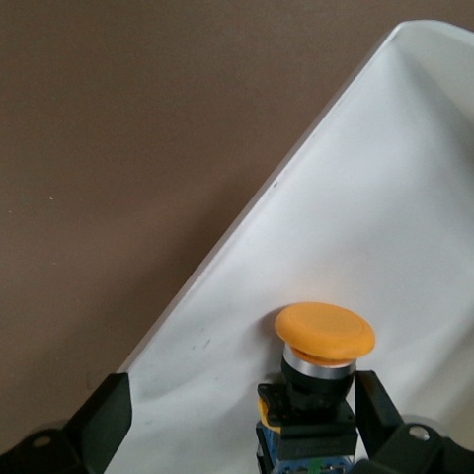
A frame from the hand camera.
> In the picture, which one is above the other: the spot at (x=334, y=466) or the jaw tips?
The jaw tips.
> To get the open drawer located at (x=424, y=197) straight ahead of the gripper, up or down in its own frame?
Up.
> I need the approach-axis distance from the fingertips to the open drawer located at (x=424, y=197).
Approx. 1.6 centimetres.
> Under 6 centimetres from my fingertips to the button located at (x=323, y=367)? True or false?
True.
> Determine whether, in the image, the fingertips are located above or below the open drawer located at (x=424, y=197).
Below.
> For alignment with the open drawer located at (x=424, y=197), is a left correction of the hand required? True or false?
False.
